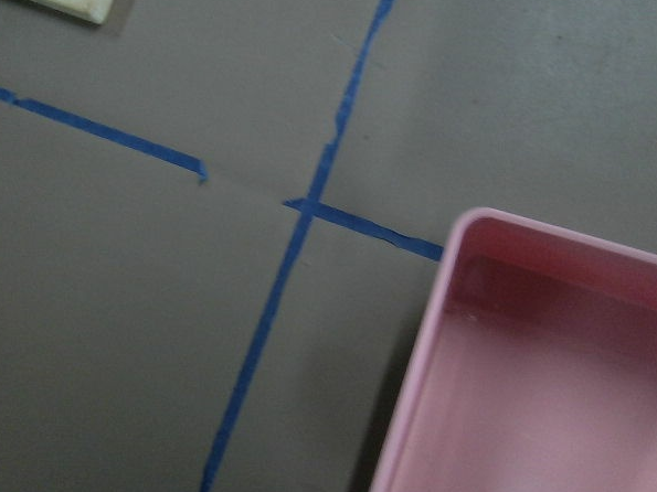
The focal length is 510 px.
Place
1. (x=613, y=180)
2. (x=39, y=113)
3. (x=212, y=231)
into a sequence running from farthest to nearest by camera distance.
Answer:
1. (x=39, y=113)
2. (x=212, y=231)
3. (x=613, y=180)

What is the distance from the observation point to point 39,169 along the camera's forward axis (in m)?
0.407

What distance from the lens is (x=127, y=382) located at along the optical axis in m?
0.373

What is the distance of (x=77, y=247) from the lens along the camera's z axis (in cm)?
39.2

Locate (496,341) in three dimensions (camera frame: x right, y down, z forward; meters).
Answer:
(0.105, 0.060, 0.321)

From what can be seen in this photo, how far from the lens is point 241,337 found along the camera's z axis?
1.171 ft

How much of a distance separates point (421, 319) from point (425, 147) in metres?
0.115

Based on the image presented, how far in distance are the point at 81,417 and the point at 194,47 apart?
29.1cm

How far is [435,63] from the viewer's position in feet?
1.141

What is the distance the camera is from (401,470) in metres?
0.325

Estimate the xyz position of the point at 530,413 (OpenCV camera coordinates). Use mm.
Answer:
(123, 102, 314)

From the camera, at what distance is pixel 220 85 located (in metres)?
0.379

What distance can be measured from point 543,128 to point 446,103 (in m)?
0.064

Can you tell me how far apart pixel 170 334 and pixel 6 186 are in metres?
0.193

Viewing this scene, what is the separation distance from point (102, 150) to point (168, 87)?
72mm

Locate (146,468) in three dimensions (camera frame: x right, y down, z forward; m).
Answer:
(-0.130, 0.158, 0.364)

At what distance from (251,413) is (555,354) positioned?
20.1cm

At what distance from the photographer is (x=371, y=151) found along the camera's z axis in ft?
1.151

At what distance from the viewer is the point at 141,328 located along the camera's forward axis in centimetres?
37.4

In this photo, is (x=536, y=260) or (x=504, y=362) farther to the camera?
(x=504, y=362)

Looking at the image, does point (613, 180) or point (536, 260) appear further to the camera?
point (613, 180)

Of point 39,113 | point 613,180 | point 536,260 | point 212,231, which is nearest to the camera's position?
point 536,260

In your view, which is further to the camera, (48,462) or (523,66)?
(48,462)
